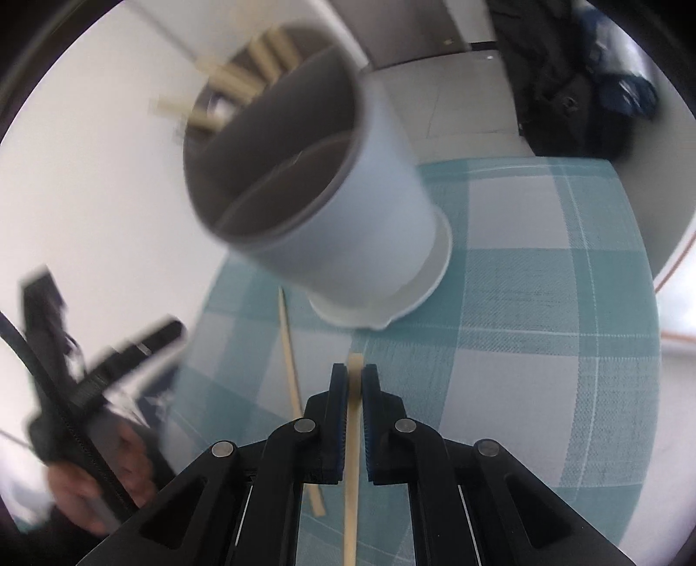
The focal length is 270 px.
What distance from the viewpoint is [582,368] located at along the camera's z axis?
0.104 metres

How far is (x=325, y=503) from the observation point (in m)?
0.139

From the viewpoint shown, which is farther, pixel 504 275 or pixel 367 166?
pixel 504 275

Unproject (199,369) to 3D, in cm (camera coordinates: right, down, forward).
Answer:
(-18.2, 7.7, 26.5)

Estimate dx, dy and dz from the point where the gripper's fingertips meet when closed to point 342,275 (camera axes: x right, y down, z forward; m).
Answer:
(-0.007, -0.049, 0.001)

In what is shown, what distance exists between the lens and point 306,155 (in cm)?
10.0

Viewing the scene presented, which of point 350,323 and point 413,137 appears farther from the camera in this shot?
point 413,137

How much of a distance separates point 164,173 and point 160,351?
103.1 cm

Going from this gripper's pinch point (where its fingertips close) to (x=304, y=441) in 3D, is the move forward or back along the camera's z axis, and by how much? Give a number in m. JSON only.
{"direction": "back", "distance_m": 0.059}

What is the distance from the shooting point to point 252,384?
216 mm

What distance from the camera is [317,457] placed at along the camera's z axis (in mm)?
68

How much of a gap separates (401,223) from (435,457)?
3.98 inches

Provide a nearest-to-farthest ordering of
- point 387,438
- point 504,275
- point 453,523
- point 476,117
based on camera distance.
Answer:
point 453,523 < point 387,438 < point 504,275 < point 476,117

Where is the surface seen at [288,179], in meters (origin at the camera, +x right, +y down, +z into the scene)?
(-0.030, -0.055, 0.108)

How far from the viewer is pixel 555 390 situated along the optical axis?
0.356ft

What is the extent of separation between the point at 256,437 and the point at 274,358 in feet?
0.230

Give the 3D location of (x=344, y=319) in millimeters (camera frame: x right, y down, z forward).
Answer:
(-7, 11, 177)

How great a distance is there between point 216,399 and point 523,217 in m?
0.315

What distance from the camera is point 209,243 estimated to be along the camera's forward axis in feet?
3.299

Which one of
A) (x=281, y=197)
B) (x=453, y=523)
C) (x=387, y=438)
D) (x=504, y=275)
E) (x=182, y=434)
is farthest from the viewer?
(x=182, y=434)

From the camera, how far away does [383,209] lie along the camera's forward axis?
0.111 metres

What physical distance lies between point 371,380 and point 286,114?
0.136 meters

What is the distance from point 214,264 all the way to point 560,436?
120.9 centimetres

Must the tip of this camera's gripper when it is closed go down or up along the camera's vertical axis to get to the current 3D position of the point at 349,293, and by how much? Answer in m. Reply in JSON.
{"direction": "up", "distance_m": 0.041}

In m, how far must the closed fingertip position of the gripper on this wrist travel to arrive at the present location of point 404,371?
0.042

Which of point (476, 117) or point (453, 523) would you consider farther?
point (476, 117)

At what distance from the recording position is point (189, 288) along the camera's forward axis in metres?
0.955
